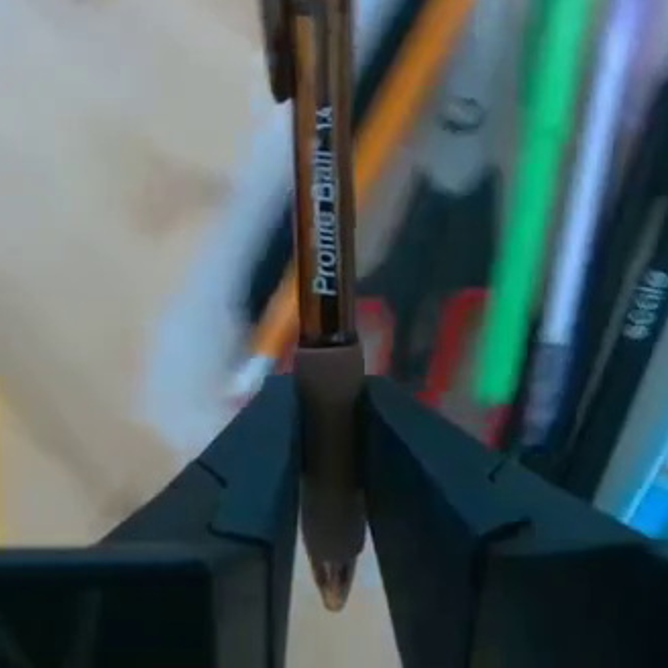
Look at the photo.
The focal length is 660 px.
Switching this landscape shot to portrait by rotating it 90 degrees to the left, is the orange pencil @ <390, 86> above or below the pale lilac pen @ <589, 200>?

Below

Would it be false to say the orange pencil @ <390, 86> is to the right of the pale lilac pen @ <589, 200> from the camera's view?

Yes

